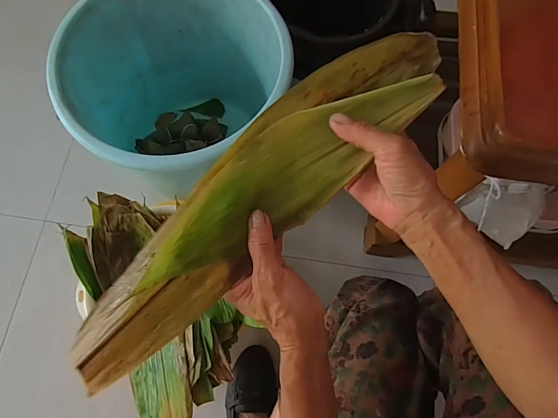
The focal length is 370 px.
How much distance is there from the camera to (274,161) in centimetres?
31.6

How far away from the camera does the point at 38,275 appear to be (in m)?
0.722

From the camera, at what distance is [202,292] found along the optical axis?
0.292 m

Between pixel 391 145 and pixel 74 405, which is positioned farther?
pixel 74 405

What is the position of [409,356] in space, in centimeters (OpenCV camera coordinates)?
(14.2, 16.3, 41.7)

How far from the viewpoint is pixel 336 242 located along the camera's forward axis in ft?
3.554

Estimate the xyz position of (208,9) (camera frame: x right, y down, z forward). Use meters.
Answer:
(-0.122, -0.342, 0.631)

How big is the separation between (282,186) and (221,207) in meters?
0.057

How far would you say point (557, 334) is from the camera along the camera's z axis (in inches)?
10.81

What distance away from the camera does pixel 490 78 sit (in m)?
0.375

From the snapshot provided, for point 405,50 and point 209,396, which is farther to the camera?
point 209,396

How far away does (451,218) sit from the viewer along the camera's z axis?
30.0 centimetres

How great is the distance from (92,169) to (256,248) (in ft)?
2.065

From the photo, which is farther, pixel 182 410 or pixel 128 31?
pixel 128 31

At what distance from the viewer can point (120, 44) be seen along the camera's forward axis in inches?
24.70

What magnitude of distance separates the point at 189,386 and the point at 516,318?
1.354 feet

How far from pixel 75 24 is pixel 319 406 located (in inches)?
23.26

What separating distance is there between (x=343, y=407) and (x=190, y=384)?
22.7 centimetres

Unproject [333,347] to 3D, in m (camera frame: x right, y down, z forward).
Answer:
(0.065, 0.165, 0.446)

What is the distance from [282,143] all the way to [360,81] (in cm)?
8.6

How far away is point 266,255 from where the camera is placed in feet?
0.966

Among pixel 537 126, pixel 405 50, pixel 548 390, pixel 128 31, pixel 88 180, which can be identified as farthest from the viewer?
pixel 88 180

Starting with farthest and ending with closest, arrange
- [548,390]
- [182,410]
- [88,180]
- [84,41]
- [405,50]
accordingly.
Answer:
[88,180]
[84,41]
[182,410]
[405,50]
[548,390]
